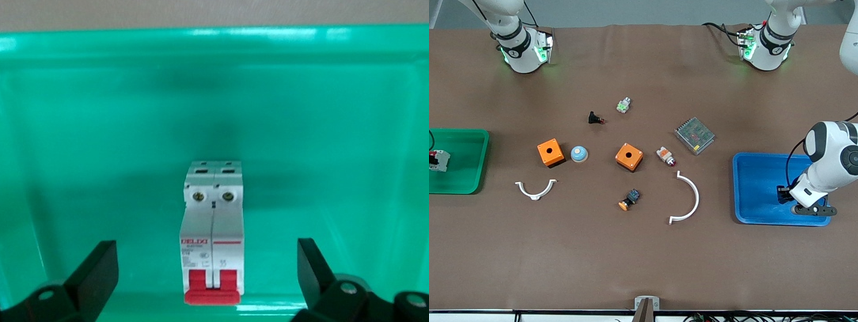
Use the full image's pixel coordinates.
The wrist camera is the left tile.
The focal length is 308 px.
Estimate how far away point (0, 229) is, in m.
0.221
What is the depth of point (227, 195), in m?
0.183
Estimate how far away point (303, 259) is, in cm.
13.5
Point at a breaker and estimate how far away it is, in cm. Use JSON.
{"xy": [214, 239], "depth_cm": 16.2}
